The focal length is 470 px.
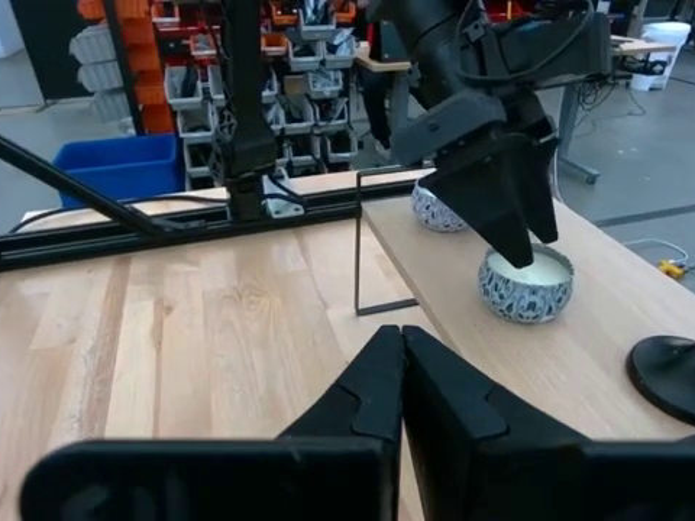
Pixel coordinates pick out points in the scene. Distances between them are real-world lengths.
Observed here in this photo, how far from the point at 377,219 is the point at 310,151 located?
2.04m

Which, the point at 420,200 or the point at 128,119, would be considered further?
the point at 128,119

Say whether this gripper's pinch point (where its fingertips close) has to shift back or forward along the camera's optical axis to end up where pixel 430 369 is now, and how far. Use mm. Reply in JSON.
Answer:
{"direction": "back", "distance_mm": 29}

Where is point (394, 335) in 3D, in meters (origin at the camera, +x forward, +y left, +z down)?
(0.098, -0.010, 0.016)

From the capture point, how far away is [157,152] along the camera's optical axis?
97.41 inches

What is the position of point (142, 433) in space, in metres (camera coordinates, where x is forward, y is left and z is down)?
(0.424, 0.187, 0.158)

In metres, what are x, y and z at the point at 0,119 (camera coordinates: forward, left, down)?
(4.008, 2.976, -1.212)

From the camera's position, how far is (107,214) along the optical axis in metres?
0.65

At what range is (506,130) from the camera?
0.25 m

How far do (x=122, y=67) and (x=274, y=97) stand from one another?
884mm

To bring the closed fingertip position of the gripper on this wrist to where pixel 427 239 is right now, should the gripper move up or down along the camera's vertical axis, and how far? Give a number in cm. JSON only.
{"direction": "up", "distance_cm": 3.8}

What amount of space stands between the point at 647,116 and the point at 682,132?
1.542 ft

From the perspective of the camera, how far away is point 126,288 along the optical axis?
2.007 ft

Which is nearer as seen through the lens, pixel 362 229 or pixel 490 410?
pixel 490 410

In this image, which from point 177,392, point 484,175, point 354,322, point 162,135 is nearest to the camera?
point 484,175

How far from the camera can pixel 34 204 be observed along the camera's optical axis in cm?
259.5

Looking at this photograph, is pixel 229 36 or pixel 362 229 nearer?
pixel 229 36

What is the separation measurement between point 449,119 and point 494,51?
0.08 meters

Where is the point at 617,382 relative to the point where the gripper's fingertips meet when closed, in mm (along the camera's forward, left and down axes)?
(166, -150, 54)

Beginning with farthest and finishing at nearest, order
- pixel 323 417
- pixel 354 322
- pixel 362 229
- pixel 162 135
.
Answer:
pixel 162 135 → pixel 362 229 → pixel 354 322 → pixel 323 417

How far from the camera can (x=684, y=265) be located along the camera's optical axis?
2201 mm

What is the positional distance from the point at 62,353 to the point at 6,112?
15.795ft

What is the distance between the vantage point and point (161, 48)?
91.58 inches

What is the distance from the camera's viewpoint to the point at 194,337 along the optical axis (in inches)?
20.86

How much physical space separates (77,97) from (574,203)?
4532 mm

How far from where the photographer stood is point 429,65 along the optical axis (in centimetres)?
30.4

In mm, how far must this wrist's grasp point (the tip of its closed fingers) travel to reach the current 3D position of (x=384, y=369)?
30
